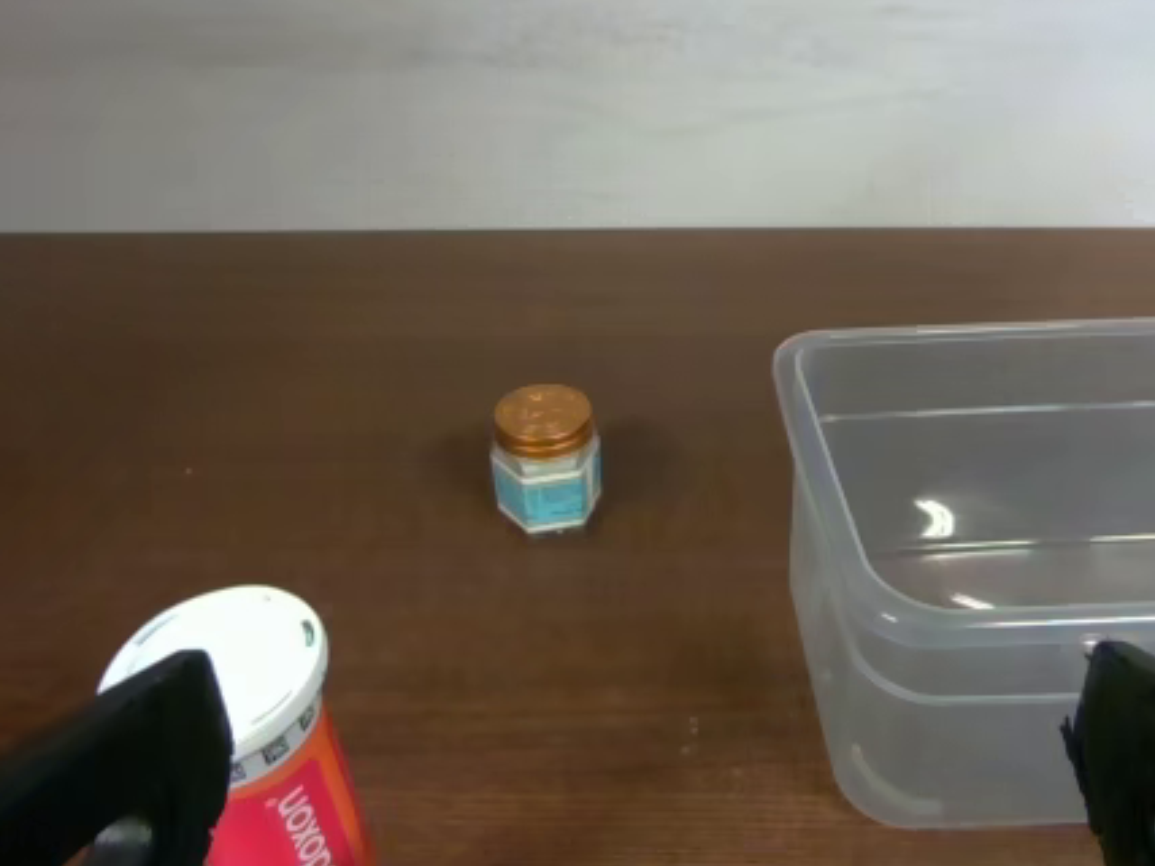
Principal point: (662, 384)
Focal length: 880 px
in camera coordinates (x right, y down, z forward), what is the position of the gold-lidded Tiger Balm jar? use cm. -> (-4.4, 3.0, 34.0)
